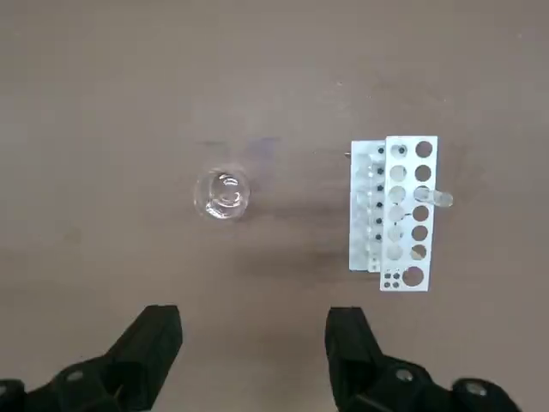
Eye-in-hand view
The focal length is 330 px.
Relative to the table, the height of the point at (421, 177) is 9.1 cm.
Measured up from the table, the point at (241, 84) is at 0.0 cm.
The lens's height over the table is 55.2 cm.
